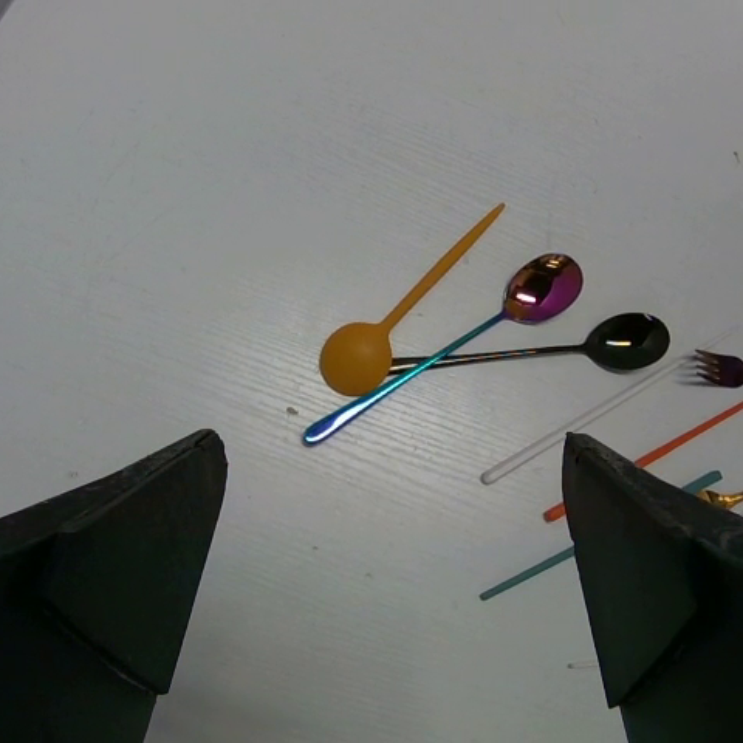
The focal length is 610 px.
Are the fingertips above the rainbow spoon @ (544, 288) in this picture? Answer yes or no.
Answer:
No.
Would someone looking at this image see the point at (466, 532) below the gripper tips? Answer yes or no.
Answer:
Yes.
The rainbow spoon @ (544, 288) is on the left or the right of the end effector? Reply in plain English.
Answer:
Pretty sure it's right.
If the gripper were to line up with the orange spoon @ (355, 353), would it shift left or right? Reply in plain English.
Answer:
Hmm, left.
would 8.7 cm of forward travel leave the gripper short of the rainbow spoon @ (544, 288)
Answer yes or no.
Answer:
yes
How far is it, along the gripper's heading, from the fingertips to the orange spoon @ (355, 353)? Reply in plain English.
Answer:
15.8 cm.
